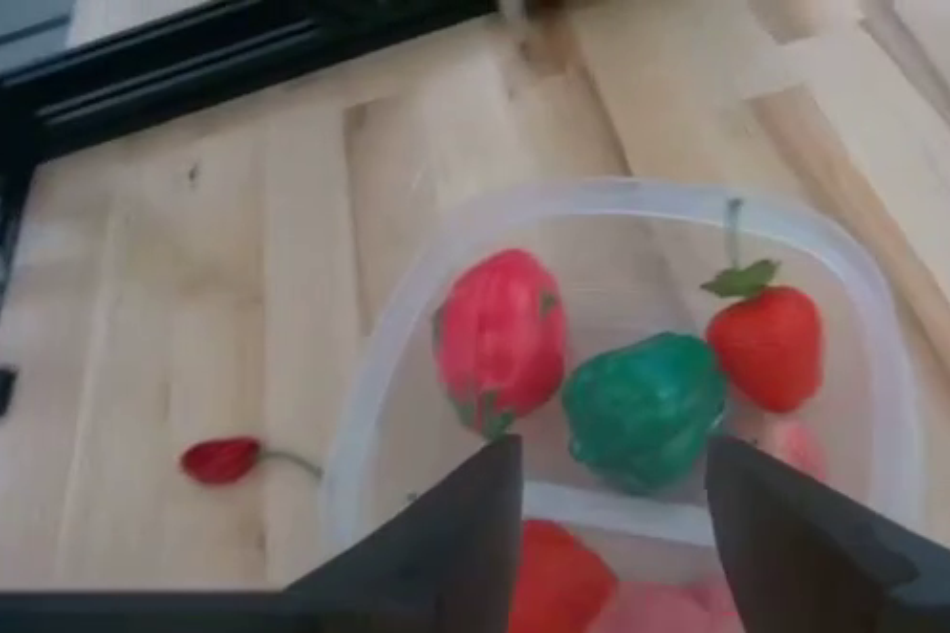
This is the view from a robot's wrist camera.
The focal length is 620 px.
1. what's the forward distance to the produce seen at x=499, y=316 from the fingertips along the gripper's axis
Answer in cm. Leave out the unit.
10
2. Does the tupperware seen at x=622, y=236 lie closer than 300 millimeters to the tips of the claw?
yep
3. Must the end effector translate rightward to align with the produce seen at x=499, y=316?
nope
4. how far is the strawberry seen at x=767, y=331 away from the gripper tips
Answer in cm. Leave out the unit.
11
